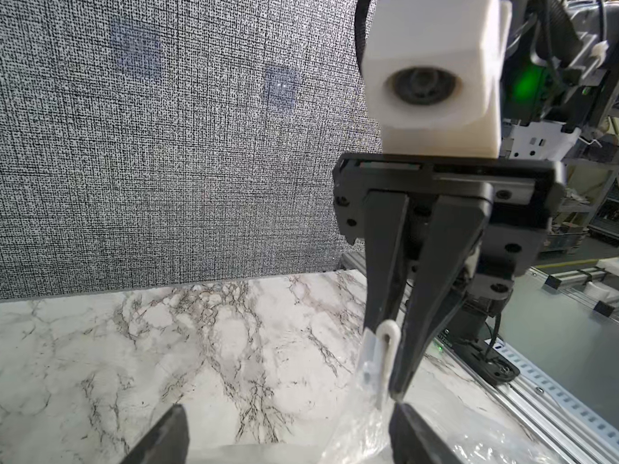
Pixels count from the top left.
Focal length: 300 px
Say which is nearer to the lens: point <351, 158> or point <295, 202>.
Point <351, 158>.

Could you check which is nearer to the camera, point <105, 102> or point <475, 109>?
Point <475, 109>.

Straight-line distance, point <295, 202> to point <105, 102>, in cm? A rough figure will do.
~37 cm.

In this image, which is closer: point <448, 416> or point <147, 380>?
Point <147, 380>.

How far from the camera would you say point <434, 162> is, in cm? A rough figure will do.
~14 cm.

